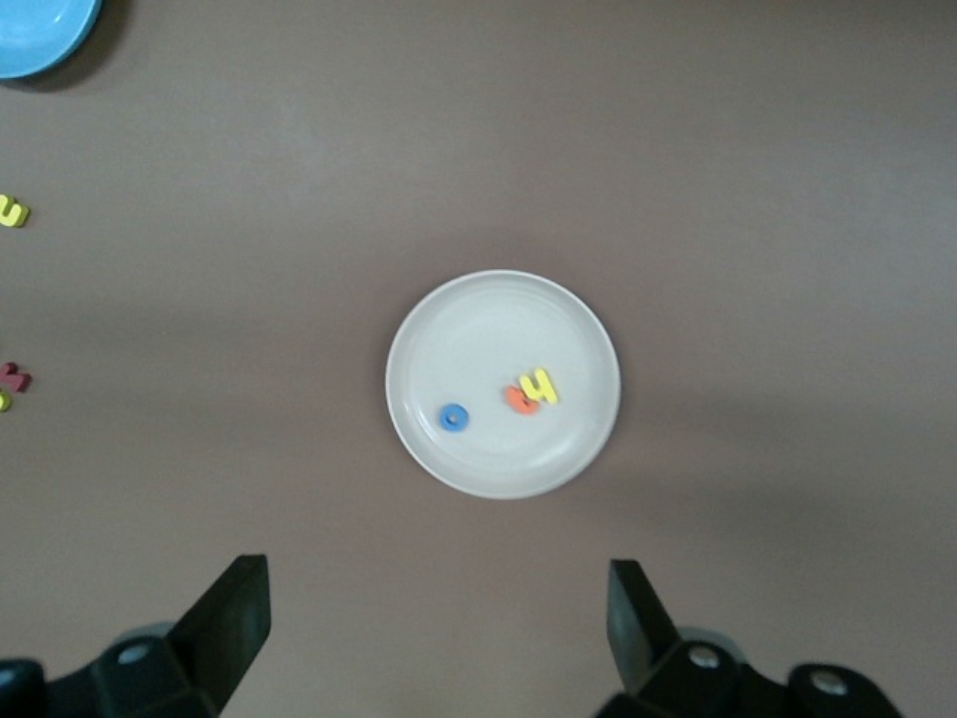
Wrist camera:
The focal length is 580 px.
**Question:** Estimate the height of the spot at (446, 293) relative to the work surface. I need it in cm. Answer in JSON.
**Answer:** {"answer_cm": 1.8}

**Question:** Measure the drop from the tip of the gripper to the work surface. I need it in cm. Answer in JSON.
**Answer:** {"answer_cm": 35.4}

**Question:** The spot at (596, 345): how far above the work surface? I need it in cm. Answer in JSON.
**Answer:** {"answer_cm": 1.5}

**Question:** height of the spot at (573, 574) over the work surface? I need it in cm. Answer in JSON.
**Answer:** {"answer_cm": 0.0}

